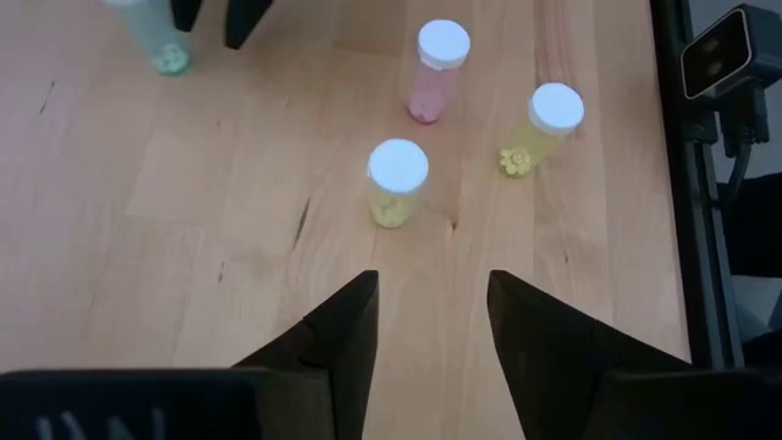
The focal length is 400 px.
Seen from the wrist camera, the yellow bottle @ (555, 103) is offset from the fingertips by 6.8 cm right.
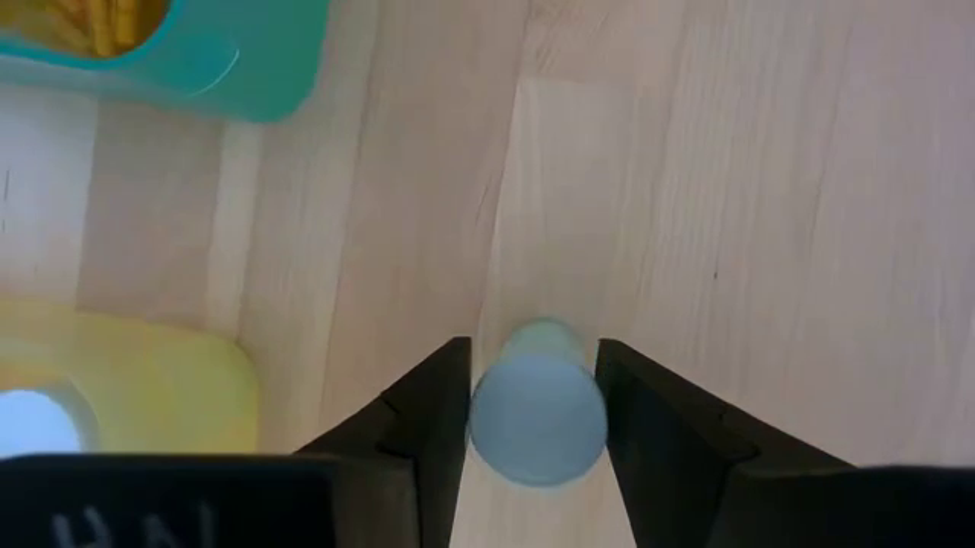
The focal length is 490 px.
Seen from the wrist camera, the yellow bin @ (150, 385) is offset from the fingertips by 9.0 cm left.
